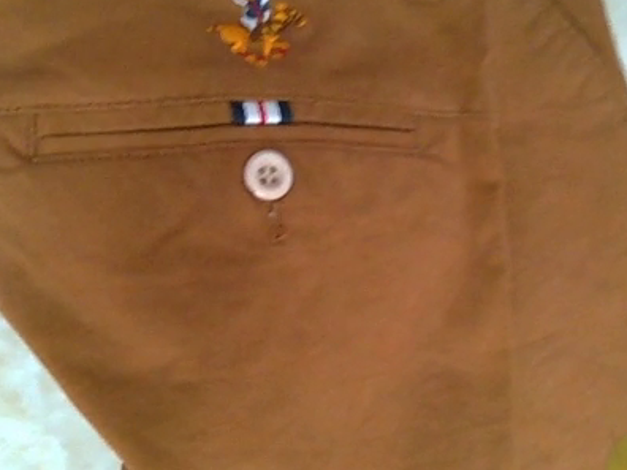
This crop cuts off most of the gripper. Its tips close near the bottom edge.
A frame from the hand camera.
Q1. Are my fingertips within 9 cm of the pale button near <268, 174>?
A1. No

